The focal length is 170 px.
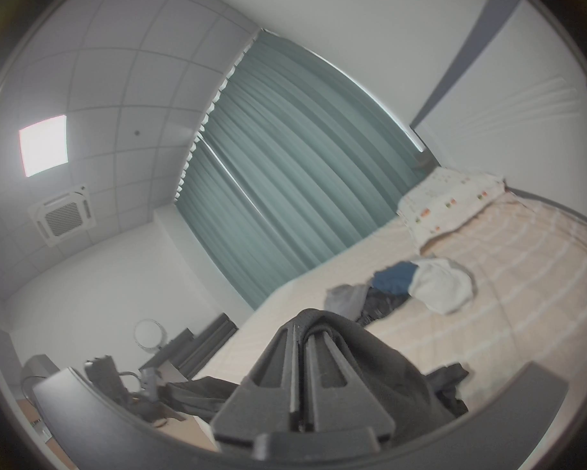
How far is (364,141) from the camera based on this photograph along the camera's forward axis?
1.291 metres

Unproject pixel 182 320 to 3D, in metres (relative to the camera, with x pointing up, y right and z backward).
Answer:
(-1.429, -1.886, -2.308)

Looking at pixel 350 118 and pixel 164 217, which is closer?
pixel 350 118

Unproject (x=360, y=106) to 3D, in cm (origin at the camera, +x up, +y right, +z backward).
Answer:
(113.5, 58.3, -118.4)

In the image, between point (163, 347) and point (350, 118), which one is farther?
point (163, 347)

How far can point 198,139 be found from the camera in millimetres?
2117

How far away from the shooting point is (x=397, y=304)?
1.381ft

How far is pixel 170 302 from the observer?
232.8 cm

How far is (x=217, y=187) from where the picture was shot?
2.256m

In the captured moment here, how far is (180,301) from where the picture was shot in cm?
244.4

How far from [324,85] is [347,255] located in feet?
5.142

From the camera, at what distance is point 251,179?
76.70 inches

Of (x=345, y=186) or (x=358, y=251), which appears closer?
(x=358, y=251)

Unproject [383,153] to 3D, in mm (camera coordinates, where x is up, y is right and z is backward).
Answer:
(718, 782, -1258)

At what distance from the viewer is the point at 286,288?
1721mm

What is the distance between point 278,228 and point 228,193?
900 millimetres

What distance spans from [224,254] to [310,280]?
1930mm

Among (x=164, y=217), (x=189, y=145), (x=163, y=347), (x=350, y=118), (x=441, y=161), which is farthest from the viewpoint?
(x=164, y=217)

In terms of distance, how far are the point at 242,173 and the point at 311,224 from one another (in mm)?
1079

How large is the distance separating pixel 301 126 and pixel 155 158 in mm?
2111

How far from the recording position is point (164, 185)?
241.5cm

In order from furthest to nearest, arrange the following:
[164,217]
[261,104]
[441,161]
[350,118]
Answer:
1. [164,217]
2. [261,104]
3. [350,118]
4. [441,161]

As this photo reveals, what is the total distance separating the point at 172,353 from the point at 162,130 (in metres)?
3.056
